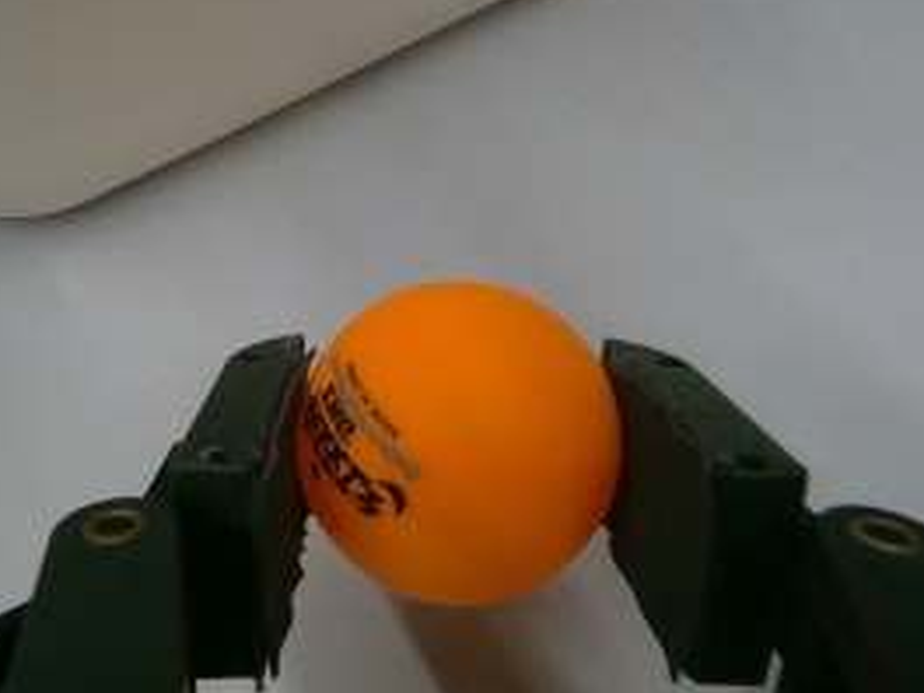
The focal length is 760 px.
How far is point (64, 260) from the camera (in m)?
0.172
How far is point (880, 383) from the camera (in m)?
0.138
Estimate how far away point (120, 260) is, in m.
0.170
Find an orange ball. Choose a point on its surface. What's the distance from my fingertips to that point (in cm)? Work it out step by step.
Where the fingertips would meet: at (437, 383), depth ~ 11.2 cm
Orange ball: at (456, 435), depth ~ 6.6 cm
Ahead = object depth - fingertip depth = 6.6 - 11.2 = -4.6 cm
Right of the fingertips ~ -0.2 cm
Down from the fingertips ~ 0.2 cm
Straight-line distance = sqrt(ahead**2 + right**2 + down**2) = sqrt((-4.6)**2 + (-0.2)**2 + 0.2**2) = 4.6 cm
